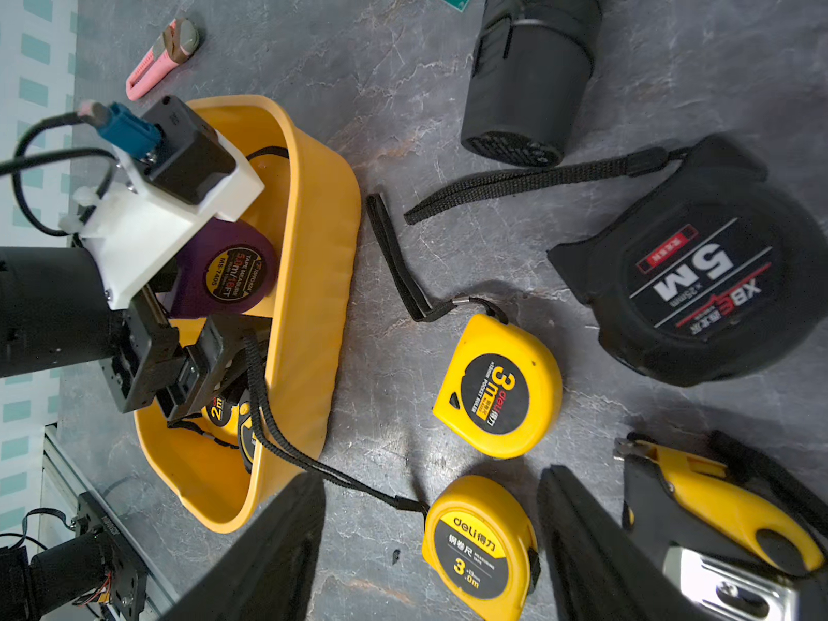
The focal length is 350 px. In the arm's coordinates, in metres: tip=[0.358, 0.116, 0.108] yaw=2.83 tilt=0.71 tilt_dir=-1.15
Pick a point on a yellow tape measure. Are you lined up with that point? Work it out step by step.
Yellow tape measure: at (498, 404)
Going straight down, the gripper lands at: (513, 427)
Offset right in the image ≈ -0.007 m
Offset up in the image ≈ 0.009 m
Image right, in the arm's axes = (cos(yaw), sin(yaw)) = (cos(2.83), sin(2.83)) = (-0.952, 0.307)
Image up, in the arm's axes = (-sin(yaw), cos(yaw)) = (-0.307, -0.952)
Move = offset right × image right + offset up × image up = -0.007 × (-0.952, 0.307) + 0.009 × (-0.307, -0.952) = (0.004, -0.011) m
Target = tip + move = (0.358, 0.116) + (0.004, -0.011) = (0.362, 0.105) m
Distance to move = √(0.004² + (-0.011)²) = 0.012 m
Lined up (within 0.02 m)? 0.012 < 0.02, so yes
